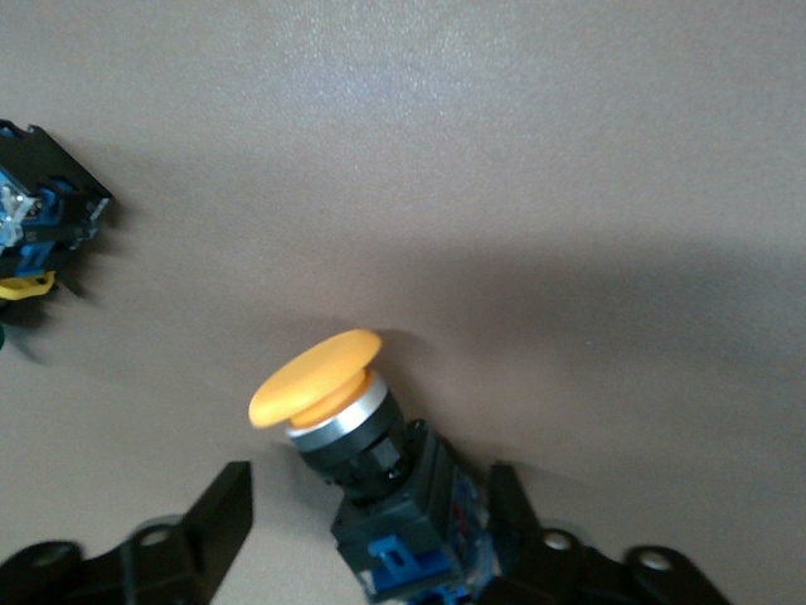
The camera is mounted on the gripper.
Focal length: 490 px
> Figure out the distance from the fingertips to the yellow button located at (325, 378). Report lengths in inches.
approx 2.5 in
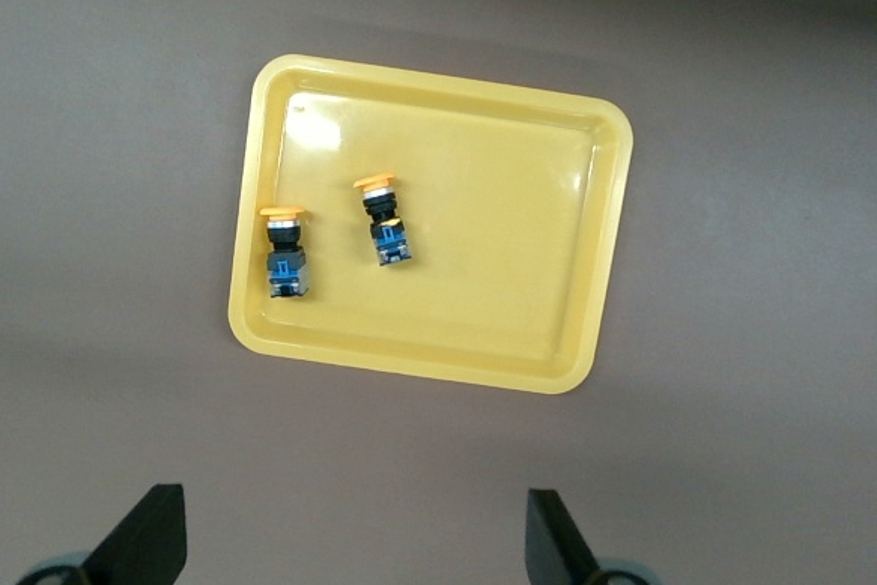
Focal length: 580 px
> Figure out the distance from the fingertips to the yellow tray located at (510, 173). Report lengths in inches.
approx 16.7 in
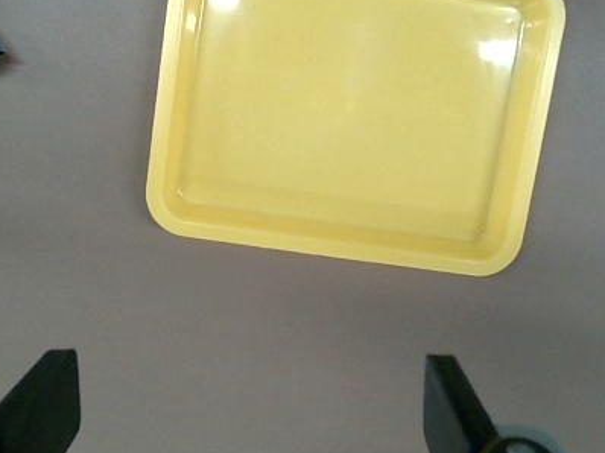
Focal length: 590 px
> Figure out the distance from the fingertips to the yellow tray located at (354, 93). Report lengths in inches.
approx 15.3 in
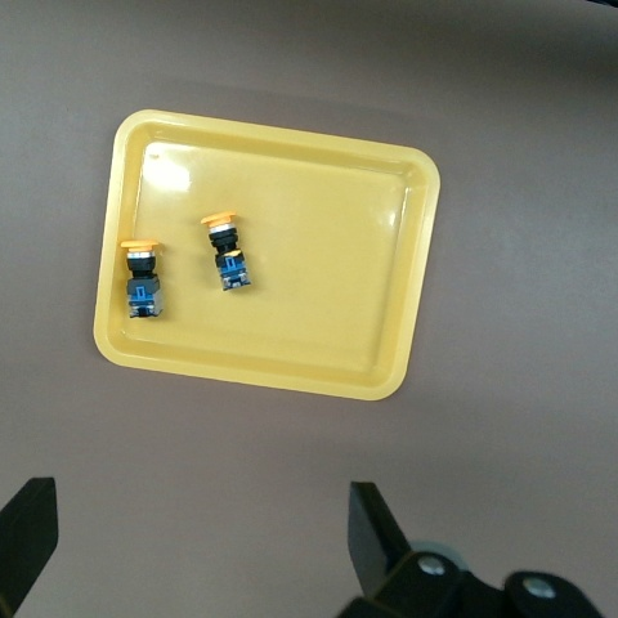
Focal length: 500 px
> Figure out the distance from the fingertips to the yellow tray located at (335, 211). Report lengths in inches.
approx 16.7 in
